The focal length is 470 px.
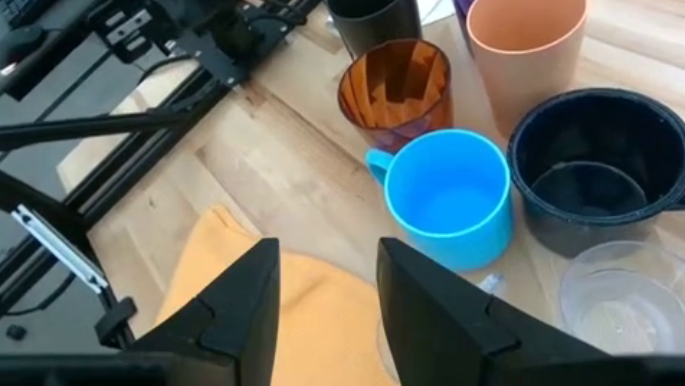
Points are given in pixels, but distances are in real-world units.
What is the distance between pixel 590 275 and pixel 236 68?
515 mm

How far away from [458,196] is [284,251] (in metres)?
0.203

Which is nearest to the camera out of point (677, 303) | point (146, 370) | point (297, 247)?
point (146, 370)

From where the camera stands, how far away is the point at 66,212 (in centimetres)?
62.2

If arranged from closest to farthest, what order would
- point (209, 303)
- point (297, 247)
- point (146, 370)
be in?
point (146, 370)
point (209, 303)
point (297, 247)

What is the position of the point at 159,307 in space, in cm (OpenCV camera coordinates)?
(-22.1, 13.8, 54.5)

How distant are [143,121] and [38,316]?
1.621 m

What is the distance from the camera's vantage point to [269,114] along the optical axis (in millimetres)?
626

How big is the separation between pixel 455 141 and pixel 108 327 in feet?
1.517

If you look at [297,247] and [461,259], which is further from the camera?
[297,247]

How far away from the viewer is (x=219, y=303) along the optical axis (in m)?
0.071

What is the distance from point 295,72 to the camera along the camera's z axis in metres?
0.645

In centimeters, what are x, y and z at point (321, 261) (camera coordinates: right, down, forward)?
(-2.3, 7.1, 49.0)

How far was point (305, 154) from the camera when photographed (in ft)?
1.881

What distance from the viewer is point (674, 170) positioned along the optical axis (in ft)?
1.031

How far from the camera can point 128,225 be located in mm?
627

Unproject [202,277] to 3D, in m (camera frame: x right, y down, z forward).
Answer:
(-0.153, 0.091, 0.497)

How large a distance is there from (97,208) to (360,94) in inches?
17.84

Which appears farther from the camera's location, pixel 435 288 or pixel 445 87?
pixel 445 87

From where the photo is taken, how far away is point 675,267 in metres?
0.319

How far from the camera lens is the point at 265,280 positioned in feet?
0.266

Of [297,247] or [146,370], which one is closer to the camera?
[146,370]

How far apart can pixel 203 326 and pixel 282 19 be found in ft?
2.206
